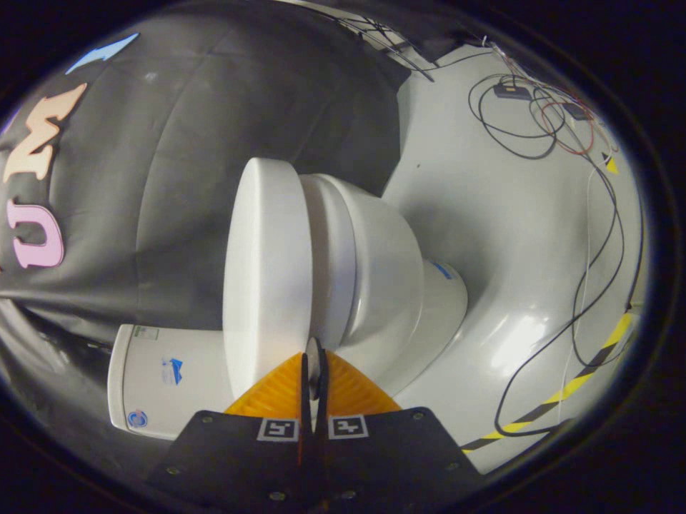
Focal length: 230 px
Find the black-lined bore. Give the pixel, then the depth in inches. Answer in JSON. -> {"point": null, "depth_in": null}
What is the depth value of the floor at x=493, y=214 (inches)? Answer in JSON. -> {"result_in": 14.5}
